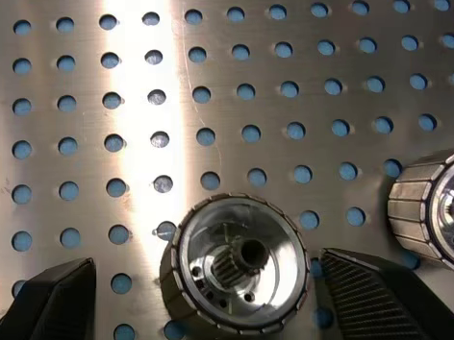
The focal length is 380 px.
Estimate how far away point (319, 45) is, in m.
0.132
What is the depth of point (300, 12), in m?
0.135
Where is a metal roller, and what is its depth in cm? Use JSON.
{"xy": [433, 206], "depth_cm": 10.0}
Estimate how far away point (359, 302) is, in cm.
8.5
